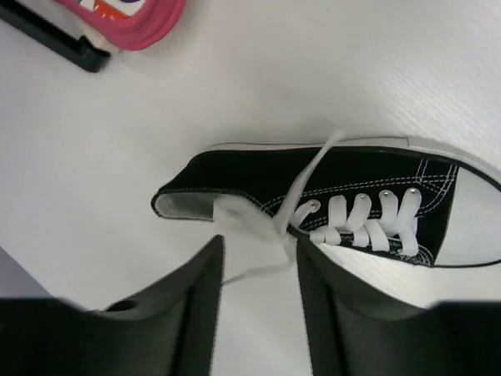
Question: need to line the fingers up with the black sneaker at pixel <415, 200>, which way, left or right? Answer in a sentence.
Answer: To reach the black sneaker at pixel <415, 200>, the hand has to go right.

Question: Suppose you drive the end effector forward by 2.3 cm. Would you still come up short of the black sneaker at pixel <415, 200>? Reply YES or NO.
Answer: YES.

